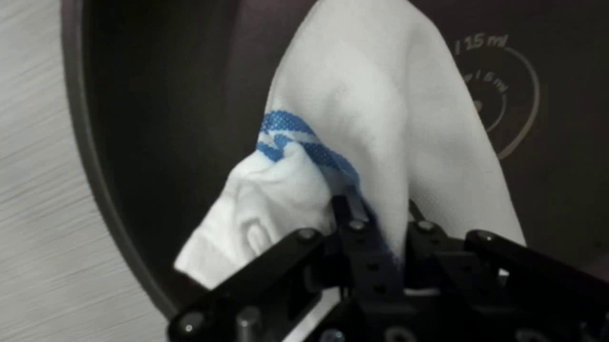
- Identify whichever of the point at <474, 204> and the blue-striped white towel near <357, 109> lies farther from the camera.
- The point at <474, 204>
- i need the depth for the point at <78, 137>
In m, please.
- 0.128 m
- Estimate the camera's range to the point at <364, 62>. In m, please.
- 0.140 m
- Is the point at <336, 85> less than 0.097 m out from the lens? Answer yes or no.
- No
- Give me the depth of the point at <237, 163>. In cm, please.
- 17.9 cm
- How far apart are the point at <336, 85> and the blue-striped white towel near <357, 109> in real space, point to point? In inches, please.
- 0.5 in
